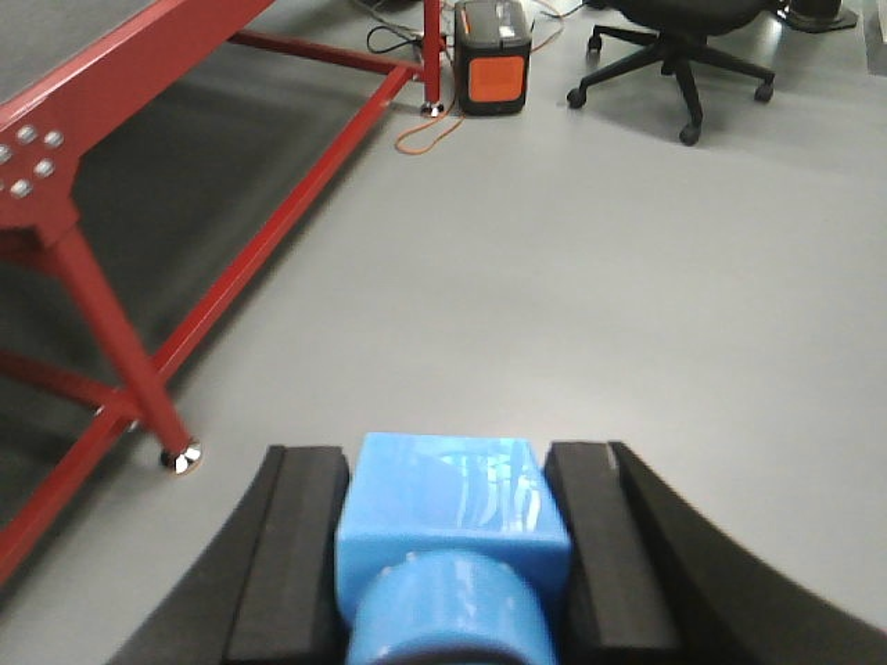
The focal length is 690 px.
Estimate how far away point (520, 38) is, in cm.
199.4
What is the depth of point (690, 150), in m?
2.002
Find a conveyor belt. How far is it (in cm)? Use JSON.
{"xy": [45, 33], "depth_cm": 88.6}
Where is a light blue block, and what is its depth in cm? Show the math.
Pixel: (426, 492)
Opposite edges: (338, 529), (564, 529)
Apparent size = 564 - 338 = 226 px
Real size ≈ 3.0 cm
Depth = focal length * real size / apparent size = 690 * 3.0 / 226 = 9.2 cm
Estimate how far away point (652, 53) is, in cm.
213.9
